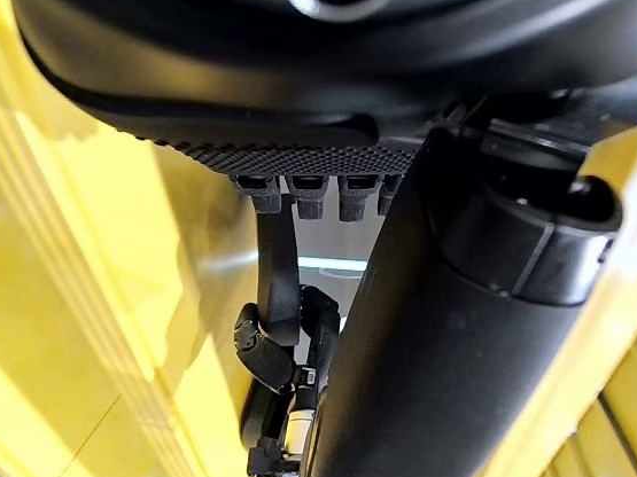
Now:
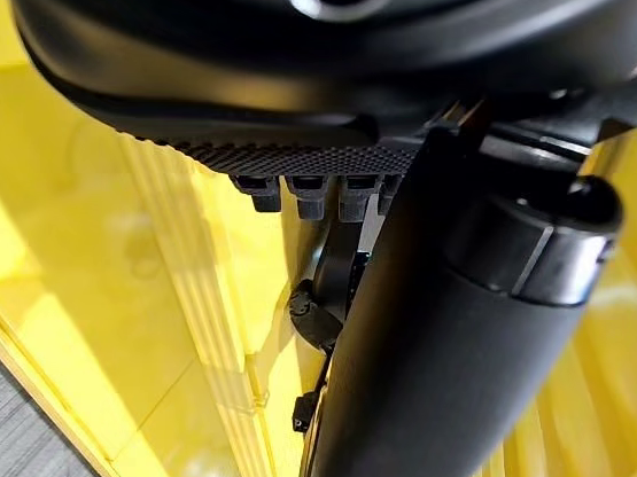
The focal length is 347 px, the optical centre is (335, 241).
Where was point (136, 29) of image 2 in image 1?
on the gripper
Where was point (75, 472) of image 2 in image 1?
out of view
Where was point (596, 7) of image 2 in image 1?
on the gripper
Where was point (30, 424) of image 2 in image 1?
out of view
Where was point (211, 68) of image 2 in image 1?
on the gripper
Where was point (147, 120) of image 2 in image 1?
on the gripper
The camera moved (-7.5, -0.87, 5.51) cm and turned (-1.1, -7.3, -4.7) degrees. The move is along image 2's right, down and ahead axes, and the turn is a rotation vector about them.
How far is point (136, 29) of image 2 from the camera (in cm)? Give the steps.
In image 1: it moves with the camera, so can't triangulate
Depth by eye: about 4.8 cm
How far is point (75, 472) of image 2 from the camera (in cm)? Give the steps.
In image 1: out of view, so can't triangulate
Depth by eye: about 75.6 cm
